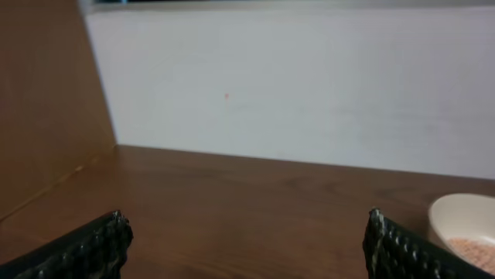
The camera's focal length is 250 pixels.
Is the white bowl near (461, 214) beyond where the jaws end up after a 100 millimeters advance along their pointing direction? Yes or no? Yes
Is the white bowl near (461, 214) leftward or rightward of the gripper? right
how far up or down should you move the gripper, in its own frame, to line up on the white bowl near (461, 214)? Down: 193 millimeters
